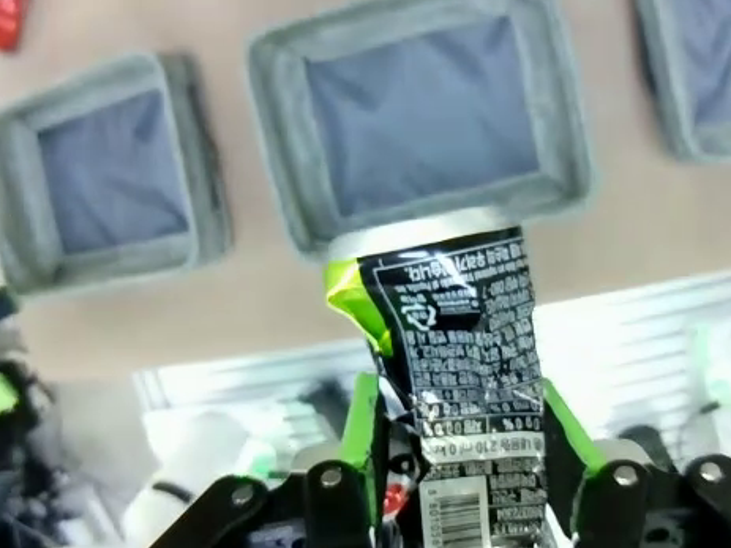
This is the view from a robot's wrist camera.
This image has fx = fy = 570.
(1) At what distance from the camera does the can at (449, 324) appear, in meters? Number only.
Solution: 0.121
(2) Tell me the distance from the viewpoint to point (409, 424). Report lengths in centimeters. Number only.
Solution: 12.4
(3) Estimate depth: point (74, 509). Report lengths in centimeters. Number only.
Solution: 198.5
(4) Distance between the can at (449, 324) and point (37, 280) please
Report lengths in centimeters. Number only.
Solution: 66.2
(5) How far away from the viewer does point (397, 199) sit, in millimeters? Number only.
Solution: 574
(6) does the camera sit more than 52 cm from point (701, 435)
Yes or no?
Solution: yes
